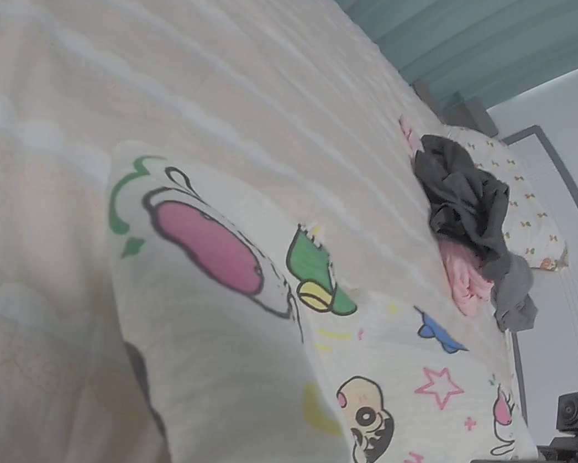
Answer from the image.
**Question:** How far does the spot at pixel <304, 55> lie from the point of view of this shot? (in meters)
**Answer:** Approximately 0.380 meters

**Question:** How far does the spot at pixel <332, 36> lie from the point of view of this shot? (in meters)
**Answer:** Approximately 0.564 meters

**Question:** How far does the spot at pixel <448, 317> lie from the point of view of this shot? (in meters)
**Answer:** Approximately 0.378 meters

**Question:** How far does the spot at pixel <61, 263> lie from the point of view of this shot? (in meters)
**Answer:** Approximately 0.093 meters

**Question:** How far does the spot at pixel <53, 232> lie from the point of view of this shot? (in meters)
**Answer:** Approximately 0.095 meters

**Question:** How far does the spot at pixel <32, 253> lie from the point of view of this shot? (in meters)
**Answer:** Approximately 0.086 meters

